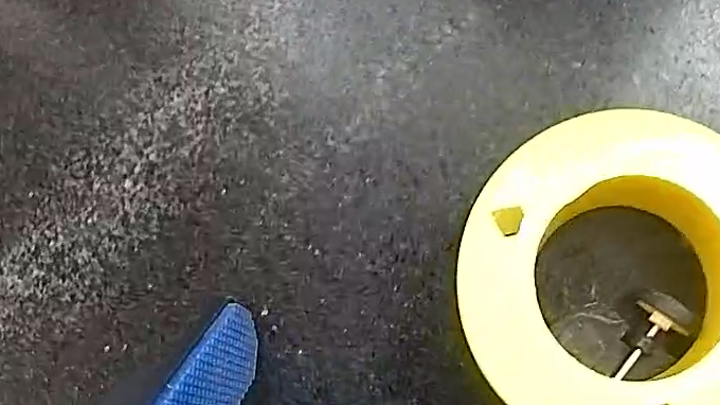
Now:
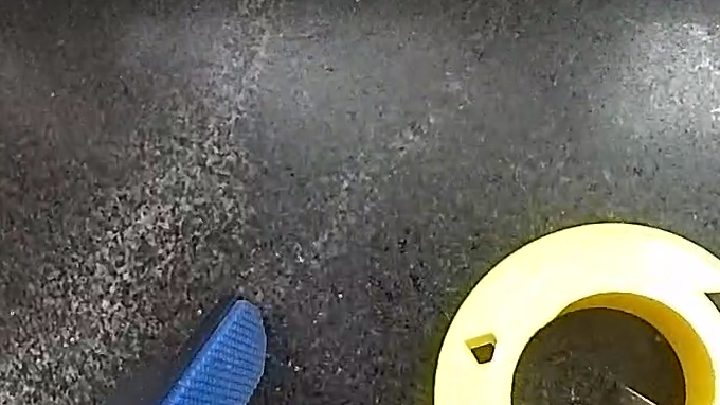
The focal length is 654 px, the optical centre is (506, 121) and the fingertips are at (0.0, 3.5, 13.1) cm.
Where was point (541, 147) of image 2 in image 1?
[575, 48]
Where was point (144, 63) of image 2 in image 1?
out of view
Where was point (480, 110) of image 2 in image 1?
[517, 10]
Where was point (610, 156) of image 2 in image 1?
[640, 61]
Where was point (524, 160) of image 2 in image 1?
[557, 59]
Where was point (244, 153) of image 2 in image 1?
[283, 39]
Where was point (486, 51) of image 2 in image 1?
out of view
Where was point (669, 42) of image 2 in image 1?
out of view
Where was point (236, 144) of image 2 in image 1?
[276, 30]
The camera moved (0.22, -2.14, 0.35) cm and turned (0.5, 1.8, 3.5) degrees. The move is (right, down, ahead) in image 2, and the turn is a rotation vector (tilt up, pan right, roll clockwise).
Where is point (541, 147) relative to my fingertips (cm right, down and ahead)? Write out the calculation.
Same point in image 1: (575, 48)
Lens distortion: small
Without the rotation = (575, 48) rotated by (-0.5, -1.8, -3.5) degrees = (550, 51)
Parallax in y = 51 - 147 = -96 px
Pixels from centre = 51 - 121 = -70 px
Depth = (focal length * move down - pixels from centre * move ahead) / parallax = (654 * (-2.14) - (-70) * 0.35) / (-96) = (-1399.56 - (-24.5)) / (-96) = -1375.06 / (-96) = 14.3 cm
Right of the camera = (x - centre x) * depth / focal length = (541 - 506) * 14.3 / 654 = 0.8 cm
Down from the camera = (y - centre y) * depth / focal length = (147 - 121) * 14.3 / 654 = 0.6 cm
From the fingertips = (right, down, depth) - fingertips = (0.8, 0.6, 14.3) - (0.0, 3.5, 13.1) = (0.8, -2.9, 1.2) cm
Would closing now pinch that exact spot? no
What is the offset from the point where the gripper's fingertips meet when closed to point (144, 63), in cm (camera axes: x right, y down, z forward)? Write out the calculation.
Same point in image 1: out of view, so can't triangulate
Depth by eye ~ 14.2 cm
Right of the camera ~ -8.8 cm
Down from the camera ~ -1.4 cm
From the fingertips = (right, down, depth) - fingertips = (-8.8, -1.4, 14.2) - (0.0, 3.5, 13.1) = (-8.8, -4.9, 1.1) cm
Would closing now pinch that exact spot? no
